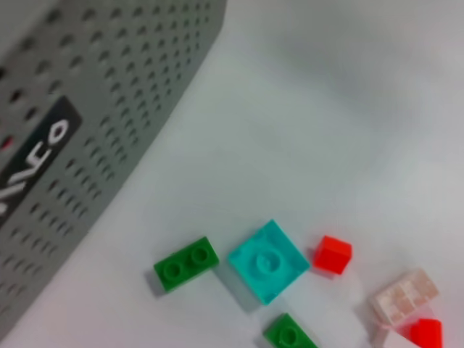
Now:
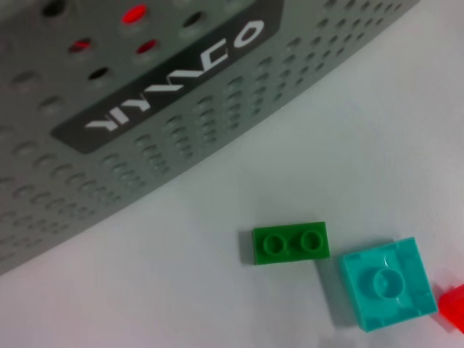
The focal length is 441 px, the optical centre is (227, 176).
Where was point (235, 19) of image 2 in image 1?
[39, 128]
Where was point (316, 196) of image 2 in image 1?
[193, 219]
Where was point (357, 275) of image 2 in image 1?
[245, 265]
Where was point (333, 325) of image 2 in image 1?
[245, 312]
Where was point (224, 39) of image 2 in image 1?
[40, 141]
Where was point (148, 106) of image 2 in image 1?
[6, 206]
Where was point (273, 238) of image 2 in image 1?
[171, 266]
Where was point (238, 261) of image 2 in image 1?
[151, 295]
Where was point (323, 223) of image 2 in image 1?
[205, 237]
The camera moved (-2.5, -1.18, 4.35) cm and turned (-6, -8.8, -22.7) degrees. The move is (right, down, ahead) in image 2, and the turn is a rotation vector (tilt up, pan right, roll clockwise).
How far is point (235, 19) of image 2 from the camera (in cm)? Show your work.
Same point in image 1: (39, 128)
Lens distortion: small
Corrected for the turn = (39, 128) rotated by (6, 8.8, 22.7) degrees = (150, 30)
Parallax in x = 150 - 235 = -85 px
Pixels from centre = 150 - 227 = -77 px
Depth = (focal length × move right - pixels from centre × move ahead) / parallax = (441 × (-2.5) - (-77) × 4.35) / (-85) = (-1102.5 - (-334.95)) / (-85) = -767.55 / (-85) = 9.0 cm
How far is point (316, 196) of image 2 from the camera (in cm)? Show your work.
Same point in image 1: (193, 219)
Lens distortion: small
Corrected for the turn = (193, 219) rotated by (6, 8.8, 22.7) degrees = (254, 171)
Parallax in x = 254 - 316 = -62 px
Pixels from centre = 254 - 227 = 27 px
Depth = (focal length × move right - pixels from centre × move ahead) / parallax = (441 × (-2.5) - 27 × 4.35) / (-62) = (-1102.5 - 117.45) / (-62) = -1219.95 / (-62) = 19.7 cm
